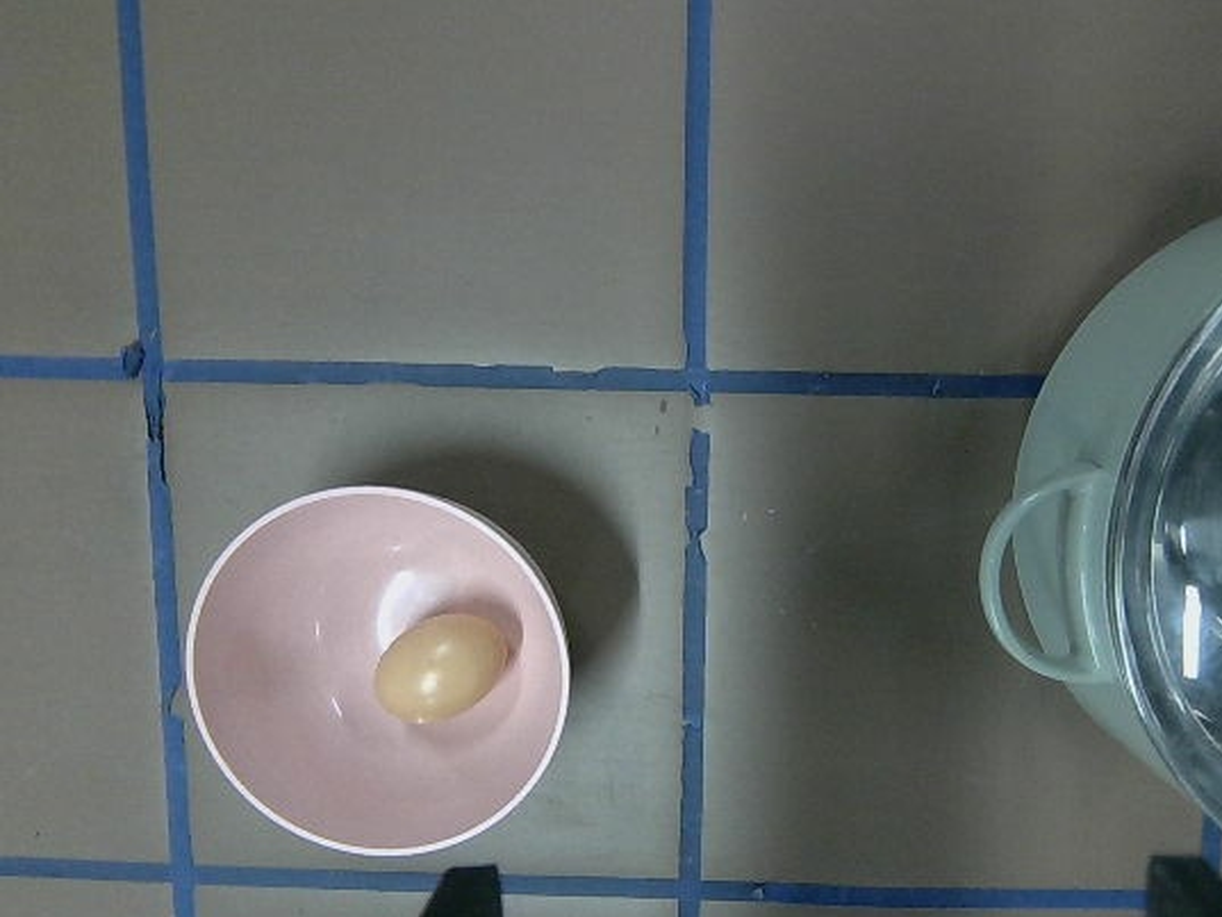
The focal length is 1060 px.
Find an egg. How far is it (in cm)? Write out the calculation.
Pixel: (442, 665)
Endpoints: (382, 706), (498, 629)
Apparent size = √((498 - 382)² + (706 - 629)²) = 139 px
Actual size ≈ 5.7 cm
Depth = focal length · actual size / apparent size = 1060 · 5.7 / 139 = 43.5 cm
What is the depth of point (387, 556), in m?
0.47
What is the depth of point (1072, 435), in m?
0.39
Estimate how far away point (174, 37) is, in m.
0.44
